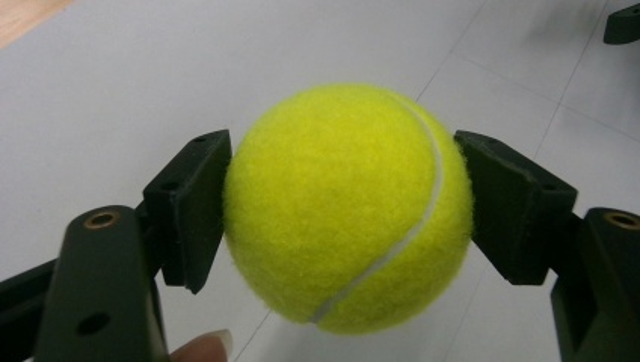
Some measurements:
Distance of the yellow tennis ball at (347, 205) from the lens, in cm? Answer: It's about 7.8 cm away.
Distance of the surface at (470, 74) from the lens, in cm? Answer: It's about 26.4 cm away.
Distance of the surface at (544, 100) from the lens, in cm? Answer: It's about 25.5 cm away.
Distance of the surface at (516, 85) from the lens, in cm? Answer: It's about 26.1 cm away.
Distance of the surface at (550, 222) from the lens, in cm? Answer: It's about 7.6 cm away.
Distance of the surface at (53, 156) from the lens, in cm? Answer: It's about 22.2 cm away.
